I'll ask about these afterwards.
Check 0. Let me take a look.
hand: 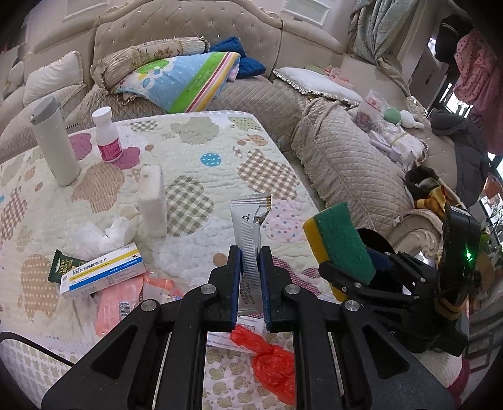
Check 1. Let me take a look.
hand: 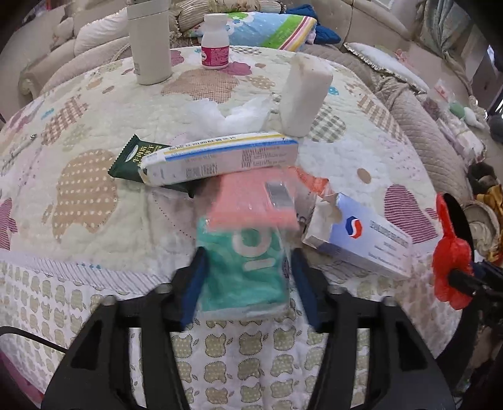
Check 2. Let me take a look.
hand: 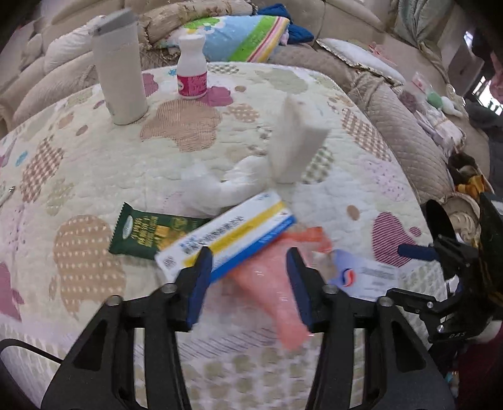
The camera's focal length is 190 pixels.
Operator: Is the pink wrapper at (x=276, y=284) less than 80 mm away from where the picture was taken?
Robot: nope
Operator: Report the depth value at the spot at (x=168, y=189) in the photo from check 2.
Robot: roughly 196 mm
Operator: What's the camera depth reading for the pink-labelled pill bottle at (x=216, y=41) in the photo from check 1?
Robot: roughly 231 mm
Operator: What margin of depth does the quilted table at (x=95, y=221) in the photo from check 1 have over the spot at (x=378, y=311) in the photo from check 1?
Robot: roughly 79 mm
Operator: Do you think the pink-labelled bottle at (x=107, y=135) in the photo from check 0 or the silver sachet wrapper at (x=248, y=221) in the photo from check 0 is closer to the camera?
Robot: the silver sachet wrapper
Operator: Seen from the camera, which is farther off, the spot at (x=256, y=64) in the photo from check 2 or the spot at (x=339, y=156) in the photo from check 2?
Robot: the spot at (x=256, y=64) in the photo from check 2
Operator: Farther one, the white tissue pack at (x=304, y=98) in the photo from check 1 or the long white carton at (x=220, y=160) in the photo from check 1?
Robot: the white tissue pack
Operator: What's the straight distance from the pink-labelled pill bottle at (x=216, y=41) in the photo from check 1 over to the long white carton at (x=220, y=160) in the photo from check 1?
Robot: roughly 261 mm
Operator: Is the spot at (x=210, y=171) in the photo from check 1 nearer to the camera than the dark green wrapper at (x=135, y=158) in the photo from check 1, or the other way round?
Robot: the spot at (x=210, y=171) in the photo from check 1
